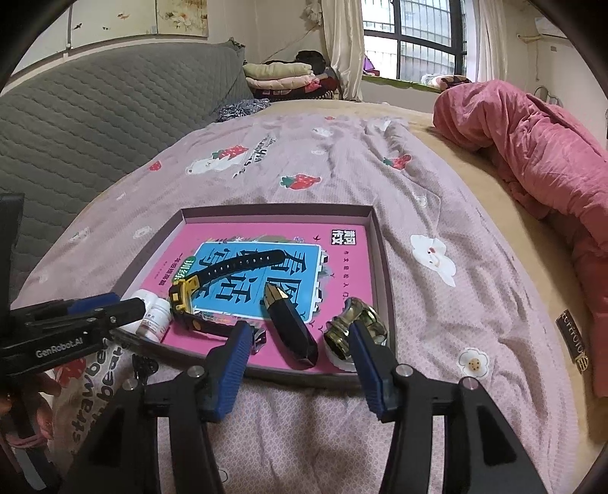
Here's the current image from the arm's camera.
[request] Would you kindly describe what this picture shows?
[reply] A shallow, pink-lined tray holding a few small items, including what look like watches, sits on a bed with a strawberry-patterned cover, with black and blue gripper fingers in the foreground.
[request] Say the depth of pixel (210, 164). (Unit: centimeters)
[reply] 50.7 cm
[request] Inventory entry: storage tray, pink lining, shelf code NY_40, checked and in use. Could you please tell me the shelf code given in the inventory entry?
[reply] The shelf code given is NY_40.
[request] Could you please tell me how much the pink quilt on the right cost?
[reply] Sorry, the photo can't tell me that.
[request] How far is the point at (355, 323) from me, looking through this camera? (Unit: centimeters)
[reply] 11.2 cm
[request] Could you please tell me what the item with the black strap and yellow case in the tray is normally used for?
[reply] It looks like a wristwatch, which is normally worn to tell the time.
